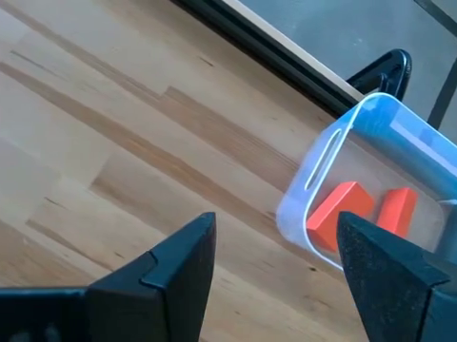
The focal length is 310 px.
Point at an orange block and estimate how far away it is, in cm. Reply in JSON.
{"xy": [395, 214], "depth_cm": 30.0}
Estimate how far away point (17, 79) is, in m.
0.250
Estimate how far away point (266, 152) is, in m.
0.301
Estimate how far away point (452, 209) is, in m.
0.342
